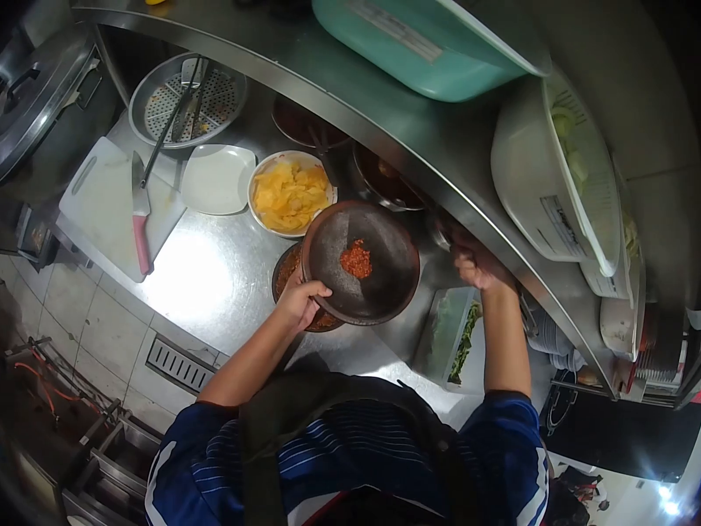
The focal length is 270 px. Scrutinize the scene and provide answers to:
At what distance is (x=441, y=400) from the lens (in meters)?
0.646

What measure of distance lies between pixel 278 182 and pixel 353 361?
40.2cm

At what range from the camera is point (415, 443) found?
0.211 meters

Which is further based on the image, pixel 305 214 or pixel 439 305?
pixel 439 305

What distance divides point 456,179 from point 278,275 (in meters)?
0.376

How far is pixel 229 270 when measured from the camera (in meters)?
0.483

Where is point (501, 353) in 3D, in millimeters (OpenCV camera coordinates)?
(231, 137, 348)

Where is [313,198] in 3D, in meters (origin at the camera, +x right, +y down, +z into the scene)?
(-0.068, -0.119, 0.484)

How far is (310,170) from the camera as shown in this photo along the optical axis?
513 mm

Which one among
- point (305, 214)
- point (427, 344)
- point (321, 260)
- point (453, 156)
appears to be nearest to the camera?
point (453, 156)

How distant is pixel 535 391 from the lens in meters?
0.830

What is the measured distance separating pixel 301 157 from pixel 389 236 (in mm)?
239

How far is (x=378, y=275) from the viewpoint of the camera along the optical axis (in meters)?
0.449

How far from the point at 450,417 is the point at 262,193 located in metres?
0.768

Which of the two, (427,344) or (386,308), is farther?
(427,344)

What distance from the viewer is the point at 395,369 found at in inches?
23.37

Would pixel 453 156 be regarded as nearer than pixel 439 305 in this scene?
Yes

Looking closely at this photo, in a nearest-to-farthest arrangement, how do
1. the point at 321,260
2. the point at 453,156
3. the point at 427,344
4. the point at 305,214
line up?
the point at 453,156
the point at 321,260
the point at 305,214
the point at 427,344

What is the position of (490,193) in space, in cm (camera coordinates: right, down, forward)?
(13.2, -6.6, 22.4)

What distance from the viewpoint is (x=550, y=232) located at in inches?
7.49

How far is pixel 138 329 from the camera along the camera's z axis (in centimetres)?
115.1

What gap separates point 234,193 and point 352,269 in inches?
11.10

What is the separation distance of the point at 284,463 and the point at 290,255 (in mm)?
379
